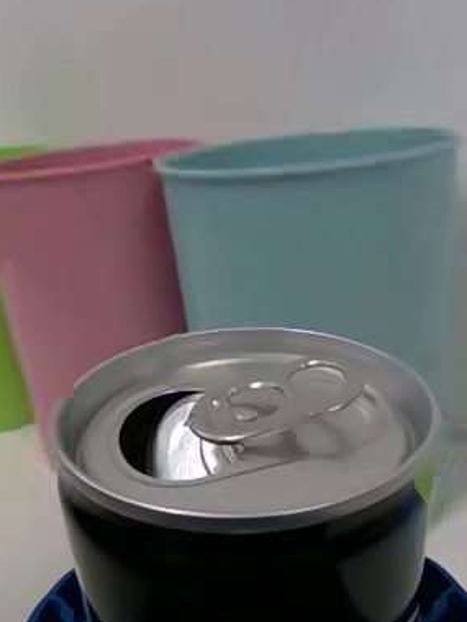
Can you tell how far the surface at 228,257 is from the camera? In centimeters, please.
30.7 cm
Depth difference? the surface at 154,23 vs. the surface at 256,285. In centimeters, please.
18.5 cm
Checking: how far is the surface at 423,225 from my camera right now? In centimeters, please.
30.4 cm
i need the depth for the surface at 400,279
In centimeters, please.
30.5 cm
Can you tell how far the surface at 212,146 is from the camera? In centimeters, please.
41.3 cm
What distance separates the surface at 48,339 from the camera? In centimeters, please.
42.0 cm
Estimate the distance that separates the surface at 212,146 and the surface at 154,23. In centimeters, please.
14.2 cm
